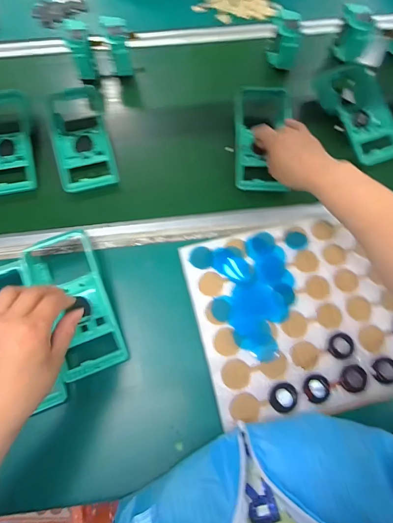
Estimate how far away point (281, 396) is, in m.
0.37
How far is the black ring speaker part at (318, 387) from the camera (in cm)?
38.1
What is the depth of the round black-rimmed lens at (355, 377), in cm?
38.5
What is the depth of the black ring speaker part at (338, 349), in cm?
39.9
